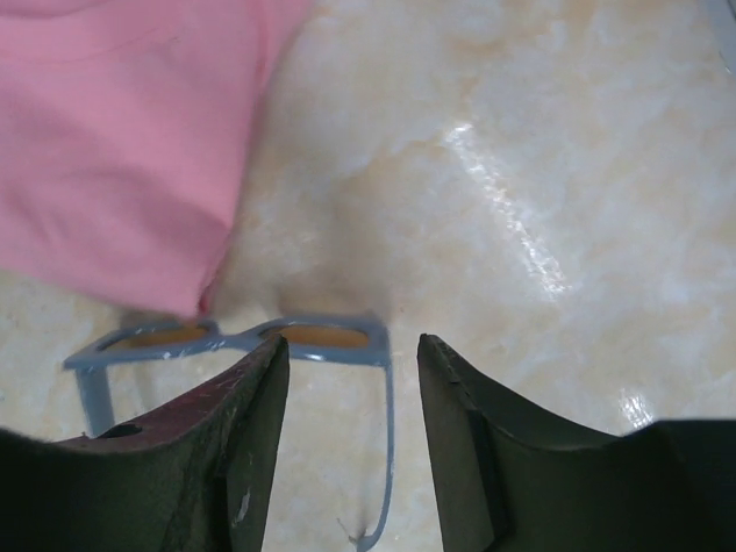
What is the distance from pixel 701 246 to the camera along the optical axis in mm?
215

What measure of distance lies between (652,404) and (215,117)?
256mm

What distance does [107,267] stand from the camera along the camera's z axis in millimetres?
198

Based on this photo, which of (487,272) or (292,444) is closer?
(487,272)

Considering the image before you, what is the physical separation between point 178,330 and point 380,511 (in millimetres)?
155

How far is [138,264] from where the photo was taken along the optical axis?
0.197 m

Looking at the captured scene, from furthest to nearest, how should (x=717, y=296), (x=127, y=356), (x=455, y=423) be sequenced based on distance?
(x=717, y=296) > (x=127, y=356) > (x=455, y=423)

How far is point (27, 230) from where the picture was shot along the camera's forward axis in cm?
19.4

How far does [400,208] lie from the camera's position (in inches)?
8.47

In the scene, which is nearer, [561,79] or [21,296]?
[561,79]

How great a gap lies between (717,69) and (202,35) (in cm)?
21.5

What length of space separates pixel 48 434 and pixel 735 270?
14.71 inches

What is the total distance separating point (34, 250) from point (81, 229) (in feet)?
0.080

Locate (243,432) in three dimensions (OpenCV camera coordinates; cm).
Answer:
(-2.4, 3.1, 8.8)

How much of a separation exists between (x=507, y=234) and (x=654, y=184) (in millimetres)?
69

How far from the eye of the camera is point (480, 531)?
0.247 feet

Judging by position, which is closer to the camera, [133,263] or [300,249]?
[133,263]

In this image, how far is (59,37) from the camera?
0.179 meters

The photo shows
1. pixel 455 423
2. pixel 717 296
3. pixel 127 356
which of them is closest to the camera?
pixel 455 423

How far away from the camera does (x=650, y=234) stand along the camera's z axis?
21.4 cm

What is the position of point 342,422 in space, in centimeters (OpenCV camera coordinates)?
(-1.4, 8.0, 24.7)

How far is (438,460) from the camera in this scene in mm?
113

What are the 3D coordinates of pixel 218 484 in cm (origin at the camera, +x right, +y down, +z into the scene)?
(-2.4, 3.4, 7.3)
